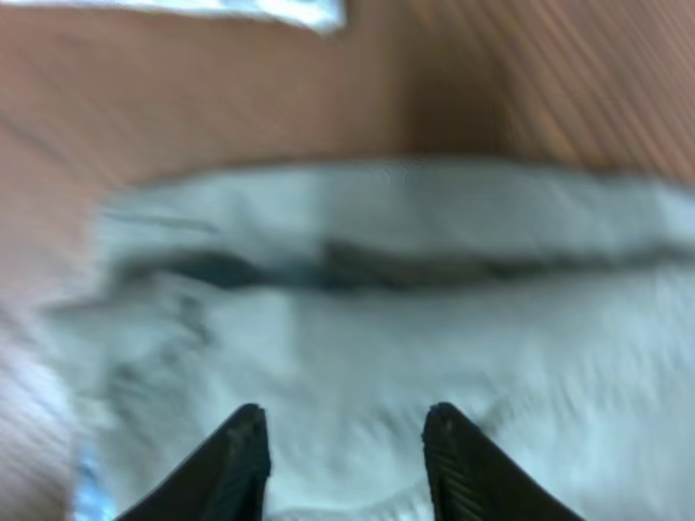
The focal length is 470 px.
> The surface at (x=629, y=143) vs the surface at (x=306, y=52): is the first one farther from the camera?
Yes.
> I need to know which is nearer the camera, the surface at (x=116, y=251) or the surface at (x=633, y=392).
surface at (x=116, y=251)
> How far does the surface at (x=212, y=495) lie from the point of view of this shot, in cm? Leave out the unit.
6.0
> What's the z-distance of the surface at (x=558, y=213) from the camera, in cm? Leave out the unit.
27.3
> the depth at the surface at (x=530, y=232), in cm? Leave out the unit.
26.9
> The surface at (x=558, y=213) to the surface at (x=306, y=52), how far, in cm? Leave out the unit.
16.7
> Length of the straight line joining the surface at (x=629, y=143) and the surface at (x=633, y=392), in cm? Leave out the unit.
15.2
> Could you work out the distance between the surface at (x=212, y=495) and the surface at (x=116, y=251), in cm? Leave out the unit.
19.3
